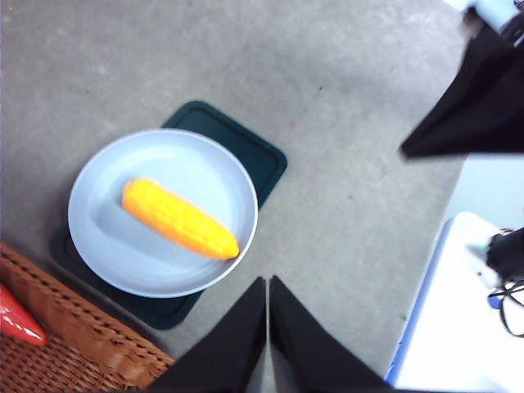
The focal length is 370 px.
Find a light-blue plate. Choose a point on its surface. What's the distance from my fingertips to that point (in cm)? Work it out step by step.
Where the fingertips would meet: pixel (271, 286), depth ≈ 12.3 cm
Light-blue plate: pixel (139, 261), depth ≈ 40.9 cm
Ahead = object depth - fingertip depth = 40.9 - 12.3 = 28.6 cm
Right of the fingertips ≈ -14.2 cm
Down from the fingertips ≈ 4.1 cm
Total distance = √(ahead² + right² + down²) = √(28.6² + (-14.2)² + 4.1²) = 32.2 cm
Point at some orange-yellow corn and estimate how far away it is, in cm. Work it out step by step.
Pixel: (160, 209)
Opposite edges: (125, 188), (236, 255)
Span in pixels = √((236 - 125)² + (255 - 188)²) = 130 px
True span ≈ 13.9 cm
Distance from the camera = focal length × true span / span in pixels = 370 × 13.9 / 130 = 39.6 cm
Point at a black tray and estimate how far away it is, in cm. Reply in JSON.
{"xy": [263, 160], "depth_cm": 49.9}
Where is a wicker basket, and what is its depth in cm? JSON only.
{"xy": [92, 352], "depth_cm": 34.6}
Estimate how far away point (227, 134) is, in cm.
50.4
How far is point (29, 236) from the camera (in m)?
0.40
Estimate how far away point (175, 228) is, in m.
0.39
